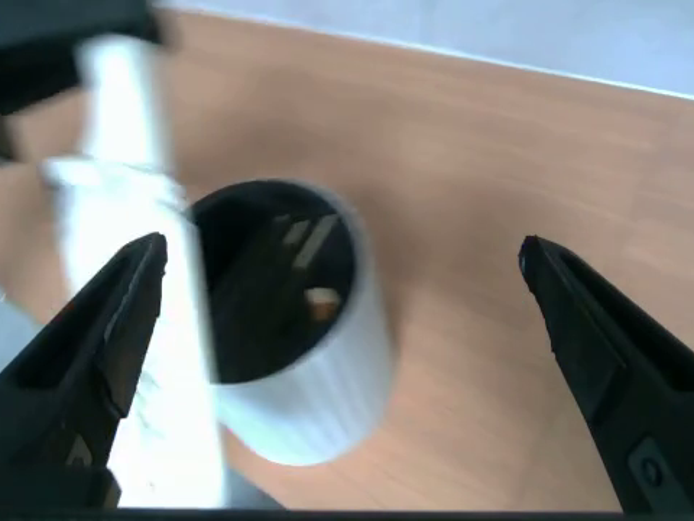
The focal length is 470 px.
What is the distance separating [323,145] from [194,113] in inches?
8.70

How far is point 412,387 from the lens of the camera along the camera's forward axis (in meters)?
0.418

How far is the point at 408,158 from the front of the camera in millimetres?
560

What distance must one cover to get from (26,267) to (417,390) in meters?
0.507

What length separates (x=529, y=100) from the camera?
1.908 ft

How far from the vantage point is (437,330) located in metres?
0.443

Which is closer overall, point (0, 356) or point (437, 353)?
point (437, 353)

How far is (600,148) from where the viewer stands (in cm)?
52.5

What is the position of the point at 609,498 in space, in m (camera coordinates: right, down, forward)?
(0.188, 0.172, 0.356)

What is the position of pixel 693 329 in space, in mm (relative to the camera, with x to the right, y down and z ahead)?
(284, 57, 411)

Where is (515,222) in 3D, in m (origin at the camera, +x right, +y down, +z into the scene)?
(0.168, -0.039, 0.492)

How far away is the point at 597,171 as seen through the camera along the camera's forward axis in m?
0.510

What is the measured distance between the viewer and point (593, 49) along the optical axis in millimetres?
550

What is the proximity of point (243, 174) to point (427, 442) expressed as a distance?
37.9cm

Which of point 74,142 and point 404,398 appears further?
point 74,142

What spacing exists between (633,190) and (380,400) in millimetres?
332

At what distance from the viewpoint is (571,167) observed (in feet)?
1.700

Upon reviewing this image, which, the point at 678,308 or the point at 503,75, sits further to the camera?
the point at 503,75

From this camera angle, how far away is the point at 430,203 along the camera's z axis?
0.522m

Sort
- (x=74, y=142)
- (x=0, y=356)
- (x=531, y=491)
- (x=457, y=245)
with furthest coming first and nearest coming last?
(x=0, y=356) → (x=74, y=142) → (x=457, y=245) → (x=531, y=491)

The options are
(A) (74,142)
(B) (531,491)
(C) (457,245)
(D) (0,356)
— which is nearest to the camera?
(B) (531,491)

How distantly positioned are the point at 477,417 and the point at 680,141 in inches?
14.40

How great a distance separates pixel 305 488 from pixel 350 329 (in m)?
0.193
